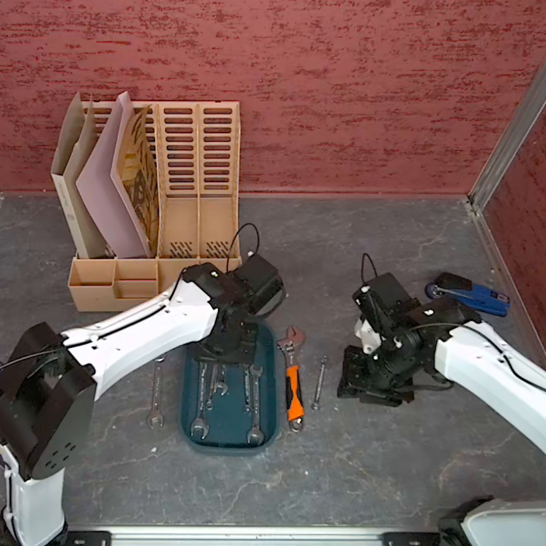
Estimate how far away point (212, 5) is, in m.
0.902
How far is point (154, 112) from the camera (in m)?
1.025
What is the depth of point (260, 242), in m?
1.140
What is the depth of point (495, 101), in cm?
106.9
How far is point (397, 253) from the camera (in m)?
1.135
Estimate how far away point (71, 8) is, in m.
0.911
